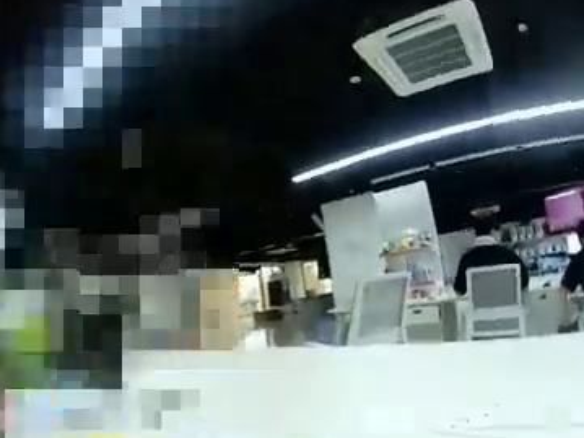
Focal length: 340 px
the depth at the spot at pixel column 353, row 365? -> 0.838 metres
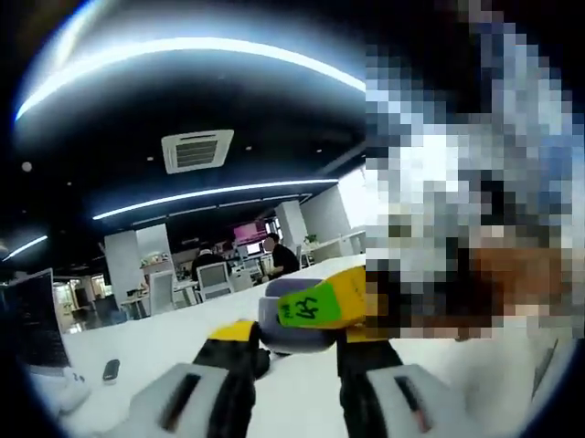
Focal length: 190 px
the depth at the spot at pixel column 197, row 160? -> 2.347 metres
